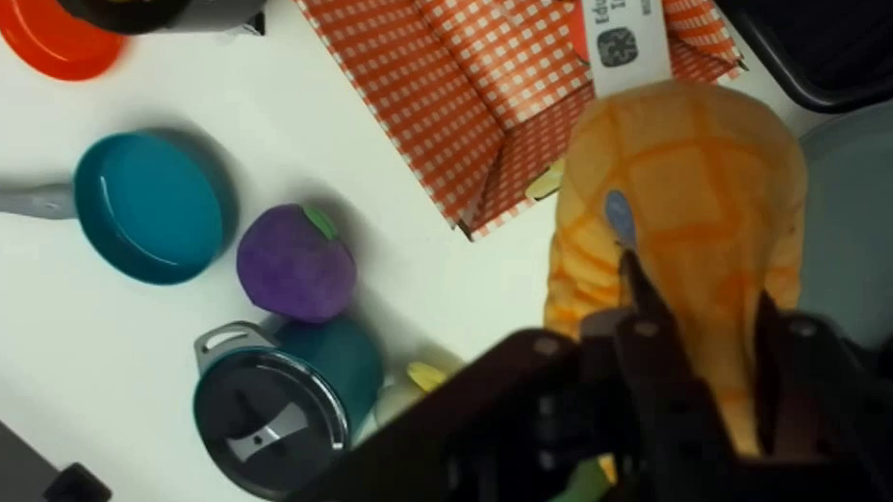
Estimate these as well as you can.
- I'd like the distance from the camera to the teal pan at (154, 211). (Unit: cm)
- 52.4 cm or so.
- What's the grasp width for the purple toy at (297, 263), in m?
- I'd estimate 0.072 m.
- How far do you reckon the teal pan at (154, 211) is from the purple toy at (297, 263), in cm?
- About 14.4 cm apart.
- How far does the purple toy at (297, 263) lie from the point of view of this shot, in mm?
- Depth: 465 mm.
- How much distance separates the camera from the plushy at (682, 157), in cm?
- Roughly 16.4 cm.
